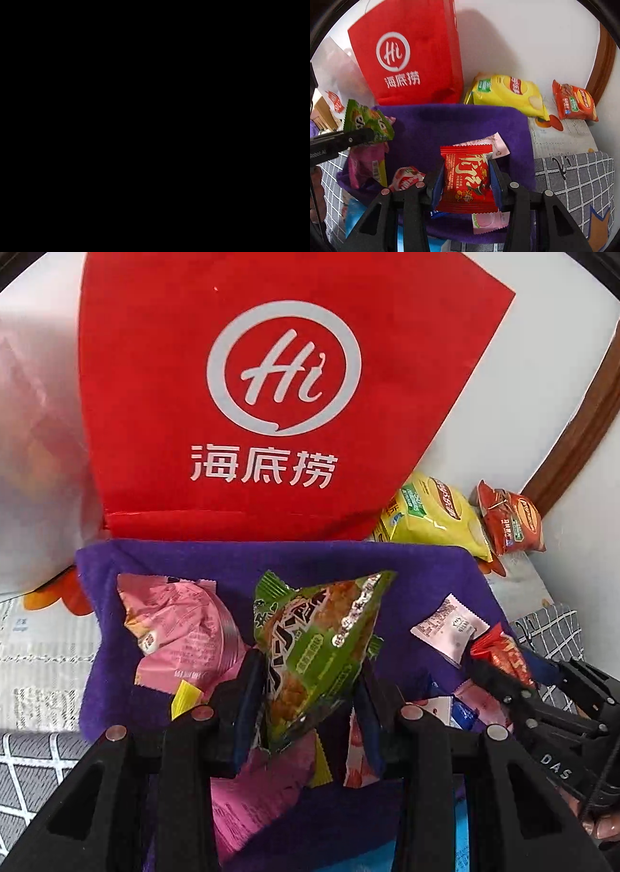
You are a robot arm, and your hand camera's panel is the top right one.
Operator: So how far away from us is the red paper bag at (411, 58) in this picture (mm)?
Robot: 163
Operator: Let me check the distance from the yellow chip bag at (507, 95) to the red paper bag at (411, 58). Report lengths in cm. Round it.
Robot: 20
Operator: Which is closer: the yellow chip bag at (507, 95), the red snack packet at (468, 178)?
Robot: red snack packet
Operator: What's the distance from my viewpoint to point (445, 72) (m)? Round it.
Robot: 0.18
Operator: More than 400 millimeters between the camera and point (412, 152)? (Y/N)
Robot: N.
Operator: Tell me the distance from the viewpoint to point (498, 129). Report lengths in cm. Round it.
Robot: 20
